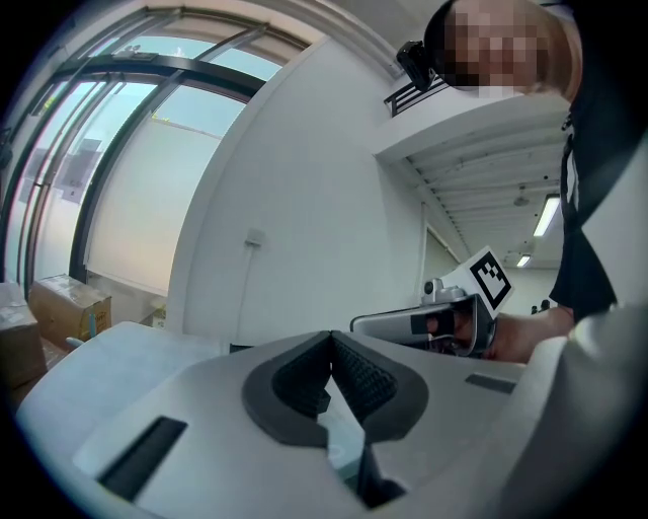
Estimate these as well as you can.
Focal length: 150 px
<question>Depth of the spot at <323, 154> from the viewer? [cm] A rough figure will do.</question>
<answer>104 cm</answer>
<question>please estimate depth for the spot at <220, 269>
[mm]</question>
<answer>707 mm</answer>
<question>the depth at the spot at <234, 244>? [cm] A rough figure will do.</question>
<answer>75 cm</answer>
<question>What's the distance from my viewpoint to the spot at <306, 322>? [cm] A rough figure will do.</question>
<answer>97 cm</answer>
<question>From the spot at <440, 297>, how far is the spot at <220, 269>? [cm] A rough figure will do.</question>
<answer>88 cm</answer>
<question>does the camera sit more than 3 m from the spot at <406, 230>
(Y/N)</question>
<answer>N</answer>
